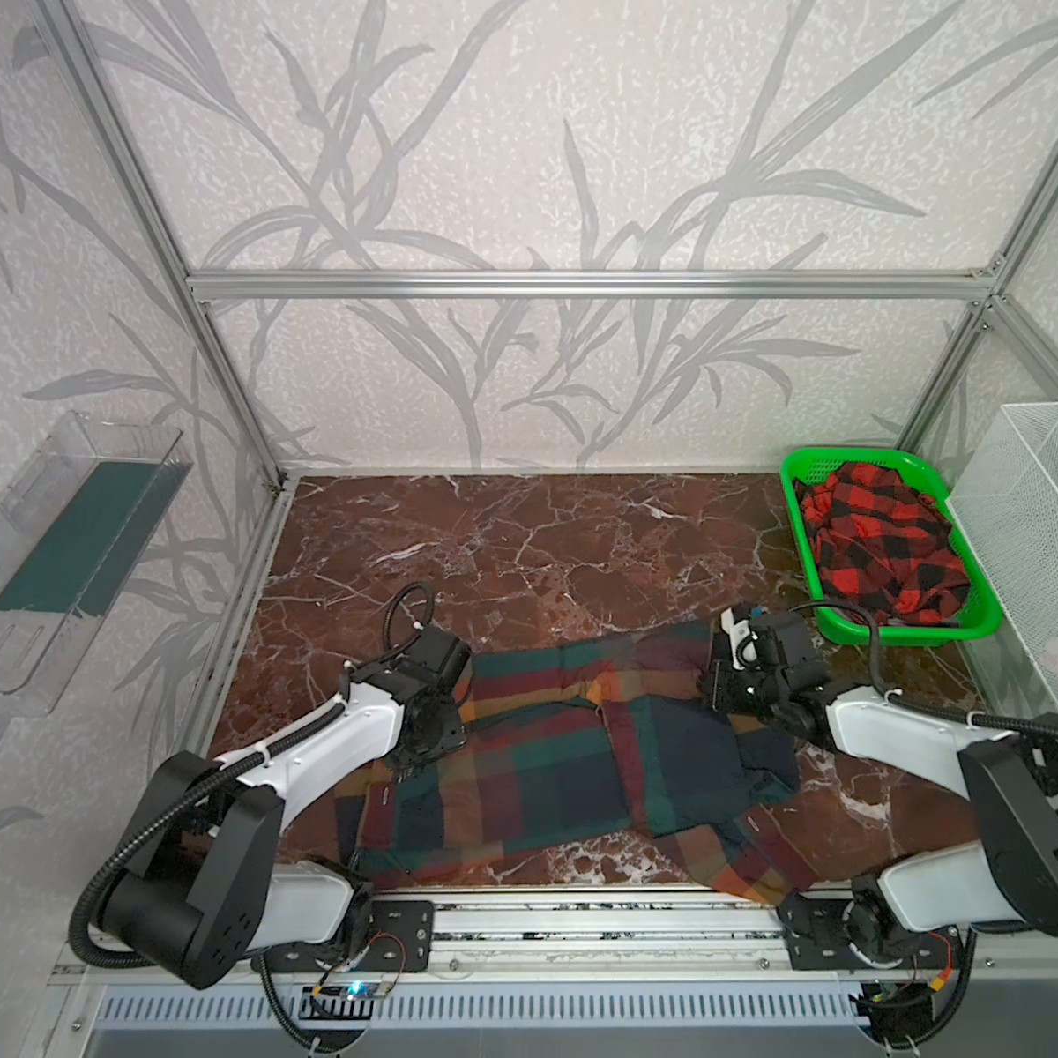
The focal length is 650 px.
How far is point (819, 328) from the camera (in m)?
1.06
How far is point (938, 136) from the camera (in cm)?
84.3
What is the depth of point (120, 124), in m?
0.80
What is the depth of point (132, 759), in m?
0.88
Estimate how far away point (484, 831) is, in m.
0.83
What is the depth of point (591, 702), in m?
0.92
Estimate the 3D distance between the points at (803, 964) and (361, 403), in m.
1.05
